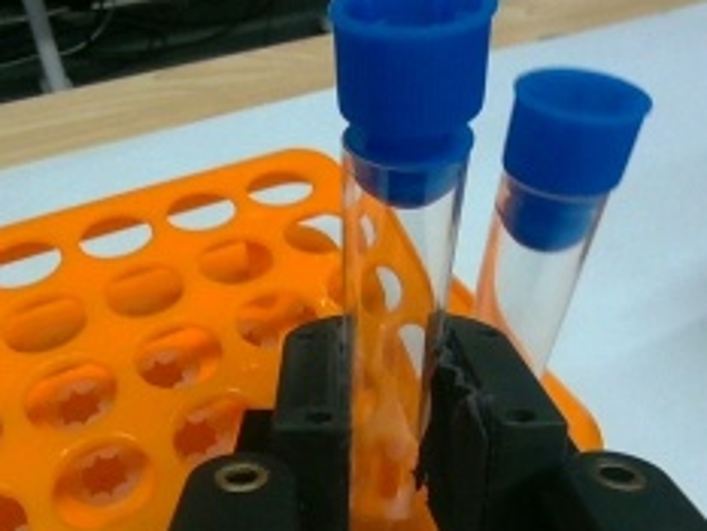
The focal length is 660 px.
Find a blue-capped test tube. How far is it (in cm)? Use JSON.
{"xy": [581, 110], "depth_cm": 7.7}
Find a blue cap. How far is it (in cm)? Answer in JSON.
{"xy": [411, 31], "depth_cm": 5.3}
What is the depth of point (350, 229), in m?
0.069
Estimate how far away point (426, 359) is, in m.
0.079
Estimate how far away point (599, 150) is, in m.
0.078
